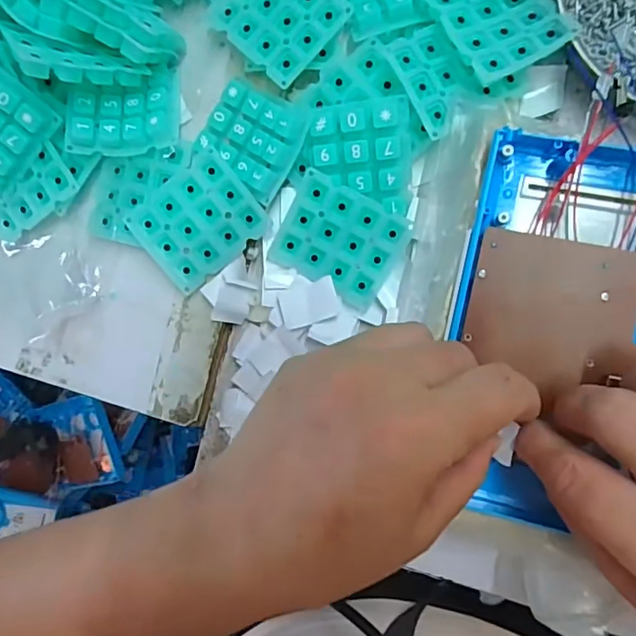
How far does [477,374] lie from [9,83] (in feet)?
0.83

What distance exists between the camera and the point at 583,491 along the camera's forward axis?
176 mm

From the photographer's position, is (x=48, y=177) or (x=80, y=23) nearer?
(x=80, y=23)

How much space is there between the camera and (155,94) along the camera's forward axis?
0.883 feet

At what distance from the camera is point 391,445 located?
0.532 feet

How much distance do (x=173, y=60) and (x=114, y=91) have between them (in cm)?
3.6

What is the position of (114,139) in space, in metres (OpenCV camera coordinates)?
(-0.104, -0.091, 0.268)

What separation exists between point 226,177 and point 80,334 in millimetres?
123

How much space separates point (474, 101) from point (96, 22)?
7.04 inches

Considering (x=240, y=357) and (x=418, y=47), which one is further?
(x=240, y=357)

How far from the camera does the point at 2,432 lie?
2.744 feet

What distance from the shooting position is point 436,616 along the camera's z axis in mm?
279

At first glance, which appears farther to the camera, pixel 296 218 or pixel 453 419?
pixel 296 218

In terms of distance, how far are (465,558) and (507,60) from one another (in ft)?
0.79

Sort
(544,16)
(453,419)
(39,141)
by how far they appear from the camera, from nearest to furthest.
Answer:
(453,419) < (544,16) < (39,141)

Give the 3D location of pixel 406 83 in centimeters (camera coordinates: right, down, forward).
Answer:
(4.1, -11.0, 24.6)

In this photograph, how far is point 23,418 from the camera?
0.81 meters

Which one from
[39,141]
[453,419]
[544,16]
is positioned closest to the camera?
[453,419]

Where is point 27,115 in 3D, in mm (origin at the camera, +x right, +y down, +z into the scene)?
(-142, -99, 257)

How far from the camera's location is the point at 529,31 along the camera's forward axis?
238 millimetres

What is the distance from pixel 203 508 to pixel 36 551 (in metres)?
0.09

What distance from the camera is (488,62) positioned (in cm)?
23.5

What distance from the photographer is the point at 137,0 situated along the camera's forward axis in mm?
258
